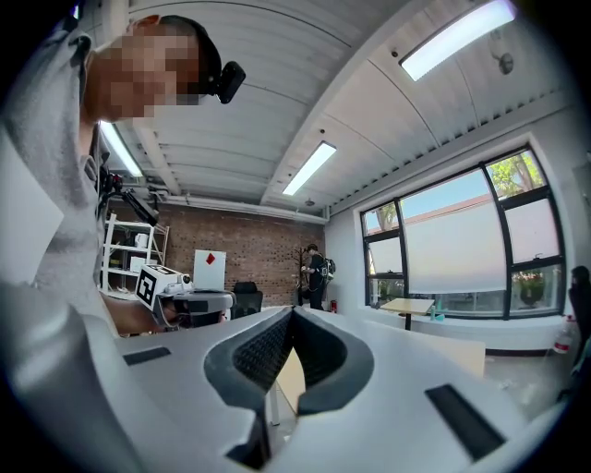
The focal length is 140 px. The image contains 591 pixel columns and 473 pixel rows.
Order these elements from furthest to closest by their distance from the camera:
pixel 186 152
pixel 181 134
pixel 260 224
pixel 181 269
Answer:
pixel 260 224 → pixel 181 269 → pixel 186 152 → pixel 181 134

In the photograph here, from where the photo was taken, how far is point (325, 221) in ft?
11.823

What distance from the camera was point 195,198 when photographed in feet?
7.511

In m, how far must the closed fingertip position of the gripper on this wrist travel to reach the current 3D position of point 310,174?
1.960

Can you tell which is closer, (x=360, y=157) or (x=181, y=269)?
(x=360, y=157)

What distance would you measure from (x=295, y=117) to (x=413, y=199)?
245.5 cm

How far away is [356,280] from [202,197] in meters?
3.935

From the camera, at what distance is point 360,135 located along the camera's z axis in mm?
1462

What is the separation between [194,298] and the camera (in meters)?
0.180

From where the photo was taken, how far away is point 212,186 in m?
2.537

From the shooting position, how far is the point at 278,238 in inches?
131.88

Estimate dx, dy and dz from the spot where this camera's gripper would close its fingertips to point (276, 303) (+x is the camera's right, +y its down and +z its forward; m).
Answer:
(-0.412, 1.433, 2.928)

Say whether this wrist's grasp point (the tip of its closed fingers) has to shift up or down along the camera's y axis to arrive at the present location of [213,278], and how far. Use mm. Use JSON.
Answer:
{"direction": "down", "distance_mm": 601}

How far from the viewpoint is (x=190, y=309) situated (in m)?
0.169

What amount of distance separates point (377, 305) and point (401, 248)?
1.300m

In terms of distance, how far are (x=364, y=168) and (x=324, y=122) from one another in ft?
3.782

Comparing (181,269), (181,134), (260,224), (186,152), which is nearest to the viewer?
(181,134)

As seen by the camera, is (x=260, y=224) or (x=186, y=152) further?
(x=260, y=224)

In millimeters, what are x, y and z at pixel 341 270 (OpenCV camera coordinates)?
(1126, 759, 3254)

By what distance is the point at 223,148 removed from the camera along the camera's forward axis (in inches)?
65.39

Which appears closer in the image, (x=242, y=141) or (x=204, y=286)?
(x=242, y=141)

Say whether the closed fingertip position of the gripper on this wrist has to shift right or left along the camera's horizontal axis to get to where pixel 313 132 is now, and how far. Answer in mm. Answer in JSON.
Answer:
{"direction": "right", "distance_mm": 242}

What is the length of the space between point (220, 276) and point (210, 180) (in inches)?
71.50

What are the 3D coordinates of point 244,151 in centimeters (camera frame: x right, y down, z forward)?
(-73.2, -127.6, 176.6)

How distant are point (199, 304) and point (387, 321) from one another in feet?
9.729

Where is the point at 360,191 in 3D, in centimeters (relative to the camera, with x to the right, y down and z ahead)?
(141.7, -101.9, 276.1)

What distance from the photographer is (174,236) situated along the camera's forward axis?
7.691 ft
